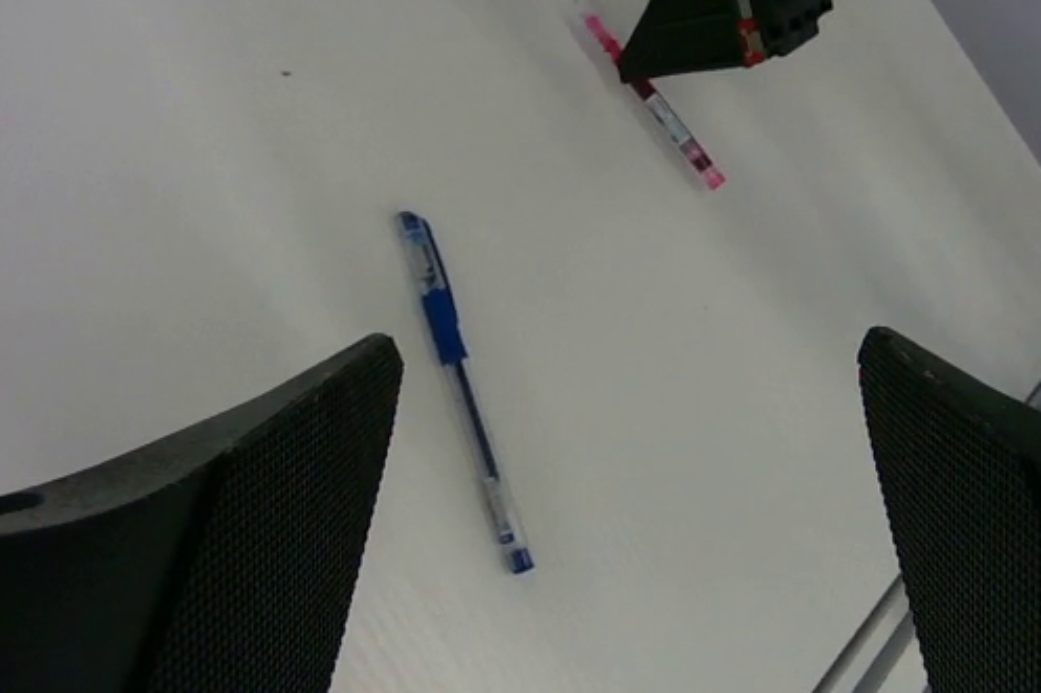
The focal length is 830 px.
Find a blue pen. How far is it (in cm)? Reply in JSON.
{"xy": [432, 275], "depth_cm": 33.3}
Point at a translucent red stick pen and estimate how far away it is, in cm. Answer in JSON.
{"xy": [646, 91], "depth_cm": 45.0}
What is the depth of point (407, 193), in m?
0.349
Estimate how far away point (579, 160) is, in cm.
41.0
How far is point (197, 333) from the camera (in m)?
0.282
